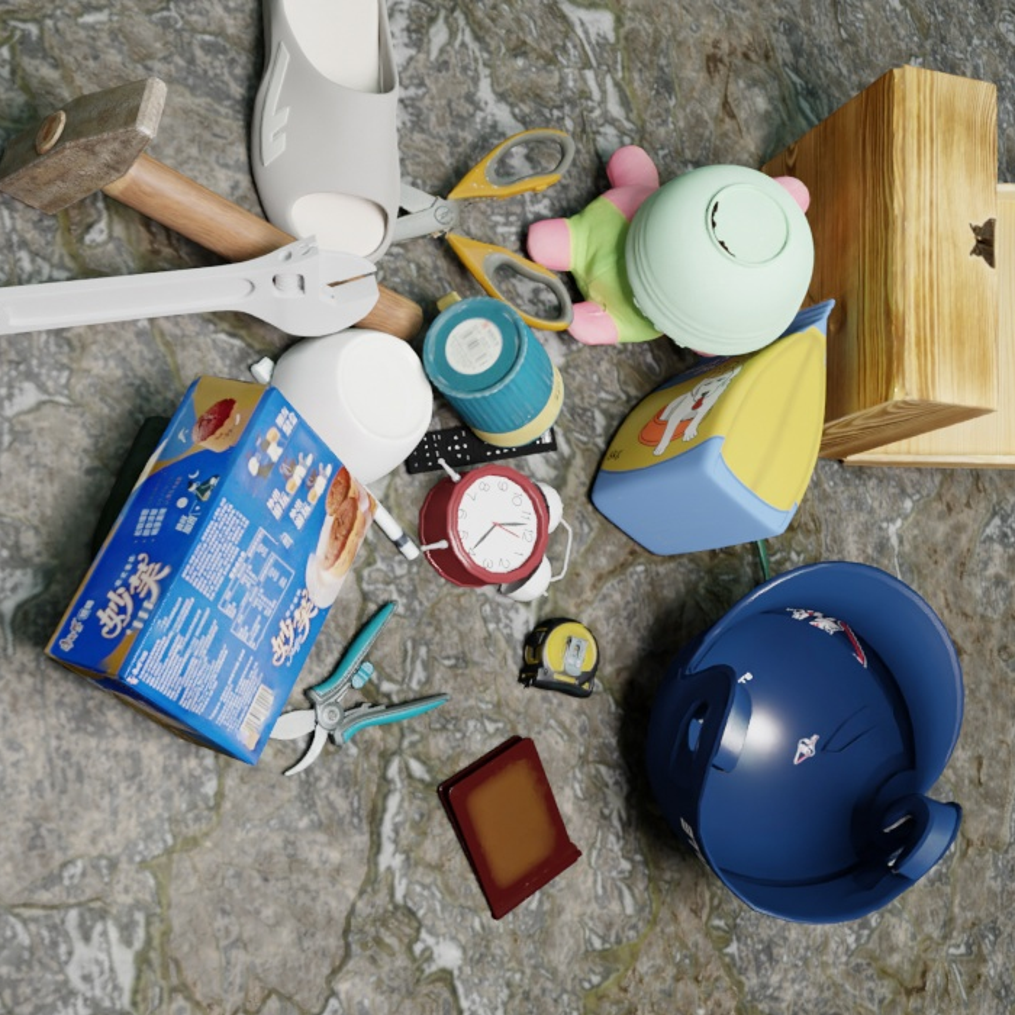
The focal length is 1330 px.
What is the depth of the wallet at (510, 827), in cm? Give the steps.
Opposite edges: (479, 757), (539, 890)
Real size ~ 11.3 cm
Size in pixels = sqrt((539 - 479)**2 + (890 - 757)**2) = 146 px
Depth = focal length * real size / size in pixels = 1330 * 11.3 / 146 = 102.9 cm
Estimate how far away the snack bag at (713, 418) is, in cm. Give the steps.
Opposite edges: (591, 503), (825, 383)
Real size ~ 21.6 cm
Size in pixels = sqrt((825 - 591)**2 + (503 - 383)**2) = 263 px
Depth = focal length * real size / size in pixels = 1330 * 21.6 / 263 = 109.2 cm
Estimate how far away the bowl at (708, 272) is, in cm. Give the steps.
Opposite edges: (718, 164), (718, 355)
Real size ~ 14.6 cm
Size in pixels = 355 - 164 = 191 px
Depth = focal length * real size / size in pixels = 1330 * 14.6 / 191 = 101.7 cm
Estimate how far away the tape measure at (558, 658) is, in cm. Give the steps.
Opposite edges: (522, 658), (600, 658)
Real size ~ 6.2 cm
Size in pixels = 600 - 522 = 78 px
Depth = focal length * real size / size in pixels = 1330 * 6.2 / 78 = 105.7 cm
